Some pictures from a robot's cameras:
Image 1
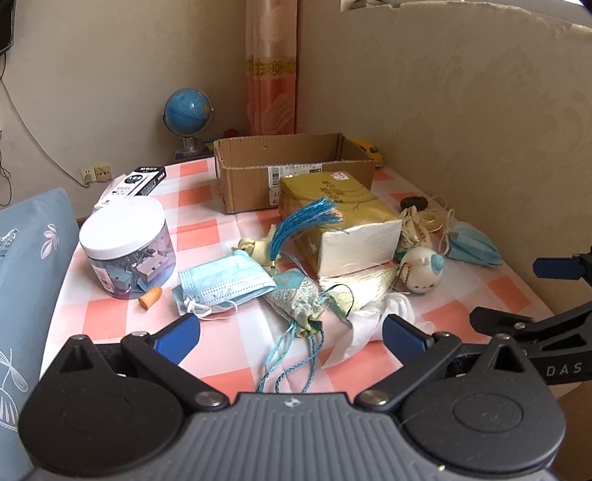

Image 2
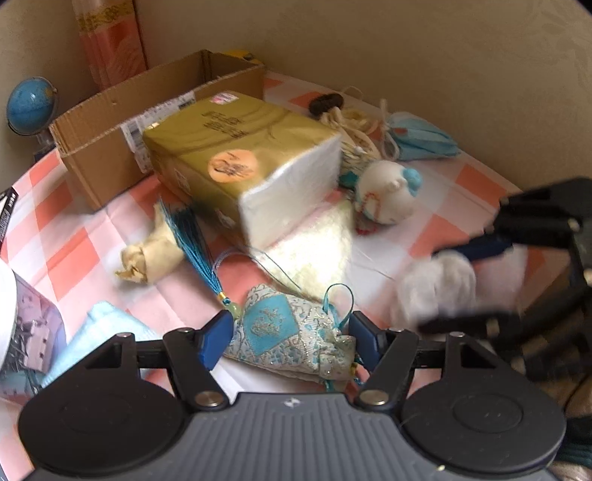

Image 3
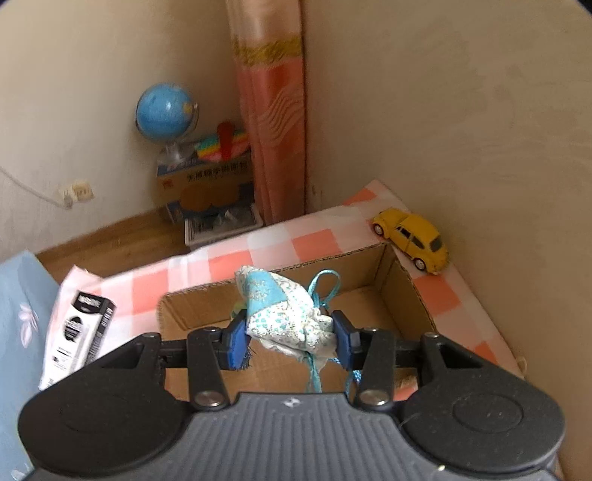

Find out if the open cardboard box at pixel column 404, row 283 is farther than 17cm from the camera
yes
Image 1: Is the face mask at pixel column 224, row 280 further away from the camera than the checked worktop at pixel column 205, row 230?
no
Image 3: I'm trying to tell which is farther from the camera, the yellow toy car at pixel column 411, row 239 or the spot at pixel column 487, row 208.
It's the yellow toy car at pixel column 411, row 239.
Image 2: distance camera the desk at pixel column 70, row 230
21.3cm from the camera.
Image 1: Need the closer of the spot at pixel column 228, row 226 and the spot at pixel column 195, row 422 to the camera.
Closer: the spot at pixel column 195, row 422
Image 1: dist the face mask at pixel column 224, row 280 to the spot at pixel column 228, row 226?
14.0cm or so.
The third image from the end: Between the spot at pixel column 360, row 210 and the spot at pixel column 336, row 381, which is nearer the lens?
It's the spot at pixel column 336, row 381.
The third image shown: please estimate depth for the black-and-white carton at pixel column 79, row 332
It's about 26.2cm away.
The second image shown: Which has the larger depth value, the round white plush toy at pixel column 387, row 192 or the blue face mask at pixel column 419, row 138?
I'd go with the blue face mask.
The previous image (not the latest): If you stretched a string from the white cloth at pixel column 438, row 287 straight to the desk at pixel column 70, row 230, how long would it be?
Just about 31.7cm.
